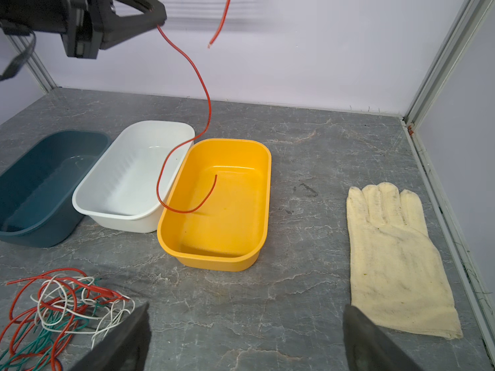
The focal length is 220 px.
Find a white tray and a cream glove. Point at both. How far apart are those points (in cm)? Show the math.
White tray: pixel (114, 194), depth ≈ 45.7 cm
Cream glove: pixel (400, 286), depth ≈ 32.4 cm
Difference in the image plane ≈ 50.7 cm
Depth difference = 45.7 - 32.4 = 13.3 cm
Straight-line distance = √(difference in the image plane² + depth difference²) = √(50.7² + 13.3²) = 52.4 cm
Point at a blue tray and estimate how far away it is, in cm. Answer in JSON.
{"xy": [24, 212], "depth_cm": 43.9}
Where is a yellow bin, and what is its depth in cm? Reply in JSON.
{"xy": [214, 238], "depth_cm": 38.6}
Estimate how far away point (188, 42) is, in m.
0.623
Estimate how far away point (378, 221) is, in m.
0.390
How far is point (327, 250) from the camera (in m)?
0.369
